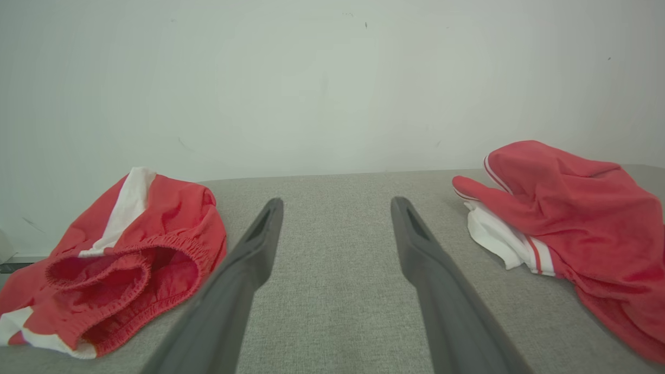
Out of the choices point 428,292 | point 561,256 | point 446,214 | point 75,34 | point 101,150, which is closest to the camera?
point 428,292

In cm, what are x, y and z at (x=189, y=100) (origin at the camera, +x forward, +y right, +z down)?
(56.3, -30.1, -18.2)

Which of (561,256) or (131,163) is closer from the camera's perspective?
(561,256)

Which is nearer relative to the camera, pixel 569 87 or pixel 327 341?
pixel 327 341

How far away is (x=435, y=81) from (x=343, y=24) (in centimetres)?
22.7

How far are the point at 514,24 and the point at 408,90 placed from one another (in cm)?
25.2

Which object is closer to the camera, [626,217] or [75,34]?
[626,217]

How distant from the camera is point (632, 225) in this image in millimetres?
222

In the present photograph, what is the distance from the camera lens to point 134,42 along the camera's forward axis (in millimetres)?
513

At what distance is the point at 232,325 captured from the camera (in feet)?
0.211

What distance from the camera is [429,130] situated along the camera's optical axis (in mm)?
625

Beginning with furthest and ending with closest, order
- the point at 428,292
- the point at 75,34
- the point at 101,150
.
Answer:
the point at 101,150 → the point at 75,34 → the point at 428,292

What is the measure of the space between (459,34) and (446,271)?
62.3 centimetres

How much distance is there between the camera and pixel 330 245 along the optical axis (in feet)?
0.961

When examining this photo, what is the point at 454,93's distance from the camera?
59.4 cm

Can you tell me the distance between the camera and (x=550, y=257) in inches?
9.50

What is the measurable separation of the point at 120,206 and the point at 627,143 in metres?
1.093

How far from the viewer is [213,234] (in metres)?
0.276

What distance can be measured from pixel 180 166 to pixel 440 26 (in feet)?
2.100

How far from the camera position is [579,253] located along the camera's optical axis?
9.19 inches

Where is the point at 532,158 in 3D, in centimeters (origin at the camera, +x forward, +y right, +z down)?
(28.9, 22.2, -3.2)

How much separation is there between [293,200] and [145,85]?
1.411 feet

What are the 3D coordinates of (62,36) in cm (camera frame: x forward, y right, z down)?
(49.7, -52.4, -29.5)
